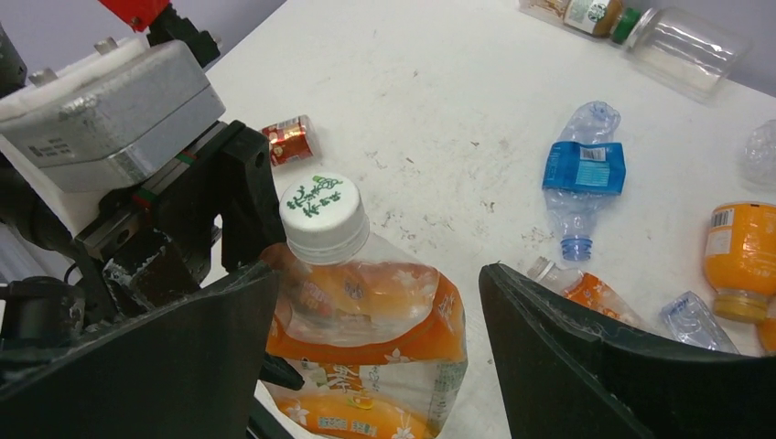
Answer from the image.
Prompt: Which way along the image's horizontal axis does the small red-labelled bottle located at [287, 139] need to go to meet the crushed orange bottle located at [586, 288]? Choose left or right.
(A) right
(B) left
Response: (A)

Prompt: With respect to the crushed orange bottle located at [586, 288], does the small red-labelled bottle located at [287, 139] appear down or up in the frame?
(A) down
(B) up
Response: (B)

